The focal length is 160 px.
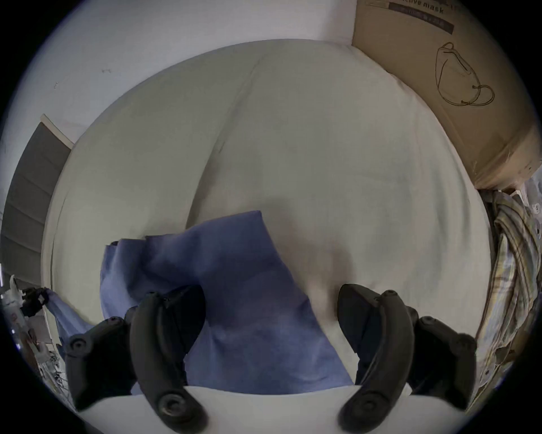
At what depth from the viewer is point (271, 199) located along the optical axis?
0.359 ft

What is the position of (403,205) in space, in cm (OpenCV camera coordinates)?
(10.7, -1.0, 10.0)

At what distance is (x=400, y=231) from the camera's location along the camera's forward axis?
0.309 feet

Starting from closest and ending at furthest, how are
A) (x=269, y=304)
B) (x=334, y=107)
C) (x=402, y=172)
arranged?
(x=269, y=304) → (x=402, y=172) → (x=334, y=107)

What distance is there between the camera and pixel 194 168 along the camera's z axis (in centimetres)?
12.5

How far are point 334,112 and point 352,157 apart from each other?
0.207 feet

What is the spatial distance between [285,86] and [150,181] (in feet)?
0.632

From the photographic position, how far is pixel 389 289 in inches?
3.22

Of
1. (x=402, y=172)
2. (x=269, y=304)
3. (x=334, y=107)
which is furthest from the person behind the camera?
(x=334, y=107)

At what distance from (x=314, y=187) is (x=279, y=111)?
0.094m

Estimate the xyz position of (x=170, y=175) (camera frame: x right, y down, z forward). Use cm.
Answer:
(-9.4, -3.9, 12.7)

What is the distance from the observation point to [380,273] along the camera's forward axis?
87 millimetres

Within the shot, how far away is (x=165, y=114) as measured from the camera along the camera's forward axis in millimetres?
170

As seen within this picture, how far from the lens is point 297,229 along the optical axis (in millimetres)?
102

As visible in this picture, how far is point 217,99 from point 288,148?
0.132 m

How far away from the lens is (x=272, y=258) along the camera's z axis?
0.097 meters

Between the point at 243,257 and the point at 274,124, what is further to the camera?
the point at 274,124

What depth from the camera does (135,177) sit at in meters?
0.133

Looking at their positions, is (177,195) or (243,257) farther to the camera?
(177,195)

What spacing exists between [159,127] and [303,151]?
0.194m

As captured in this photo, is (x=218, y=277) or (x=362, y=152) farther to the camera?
(x=362, y=152)

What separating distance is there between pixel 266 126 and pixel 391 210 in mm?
129

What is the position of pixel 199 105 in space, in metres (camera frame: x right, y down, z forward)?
(-0.093, -0.144, 0.162)
